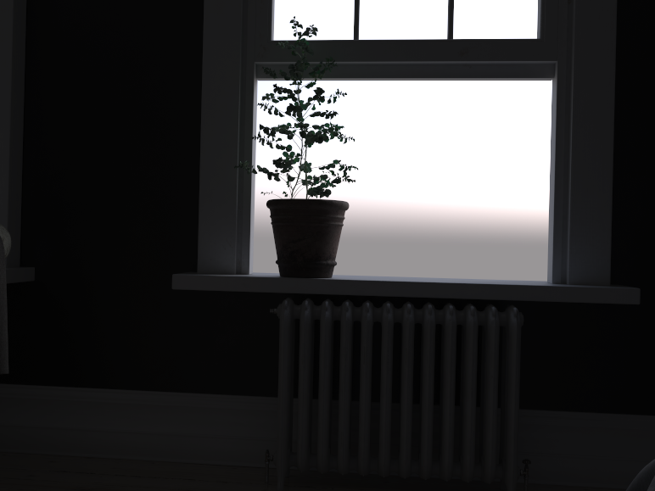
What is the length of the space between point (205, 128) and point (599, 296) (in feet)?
6.16

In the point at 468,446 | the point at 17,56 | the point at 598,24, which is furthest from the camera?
the point at 17,56

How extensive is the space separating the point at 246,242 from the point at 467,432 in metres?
1.28

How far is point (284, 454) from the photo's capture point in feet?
10.5

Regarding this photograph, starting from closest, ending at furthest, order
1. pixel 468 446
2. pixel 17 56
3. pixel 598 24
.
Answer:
pixel 468 446 → pixel 598 24 → pixel 17 56

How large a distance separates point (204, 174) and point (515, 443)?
5.88 ft

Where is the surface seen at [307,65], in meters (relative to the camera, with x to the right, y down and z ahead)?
(-0.09, -0.80, 3.34)

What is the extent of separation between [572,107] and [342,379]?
1.56 metres

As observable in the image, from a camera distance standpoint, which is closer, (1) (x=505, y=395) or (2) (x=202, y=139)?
(1) (x=505, y=395)

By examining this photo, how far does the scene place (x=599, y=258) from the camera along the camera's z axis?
3341mm

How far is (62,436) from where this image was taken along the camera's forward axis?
362 cm

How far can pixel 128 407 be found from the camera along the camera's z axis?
361cm

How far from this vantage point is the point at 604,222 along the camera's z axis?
11.0 ft

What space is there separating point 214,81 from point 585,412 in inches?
89.6

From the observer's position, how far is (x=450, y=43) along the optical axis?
134 inches

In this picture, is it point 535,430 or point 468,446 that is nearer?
point 468,446

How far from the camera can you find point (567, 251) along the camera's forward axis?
133 inches

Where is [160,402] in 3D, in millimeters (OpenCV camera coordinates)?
(-805, 757, 3602)

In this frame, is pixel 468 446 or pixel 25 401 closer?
pixel 468 446

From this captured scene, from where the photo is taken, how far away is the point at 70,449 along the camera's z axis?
11.9 feet

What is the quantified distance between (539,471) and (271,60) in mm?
2238

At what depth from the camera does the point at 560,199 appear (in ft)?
11.1

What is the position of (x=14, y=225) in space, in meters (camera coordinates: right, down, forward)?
(-1.52, -0.10, 3.60)
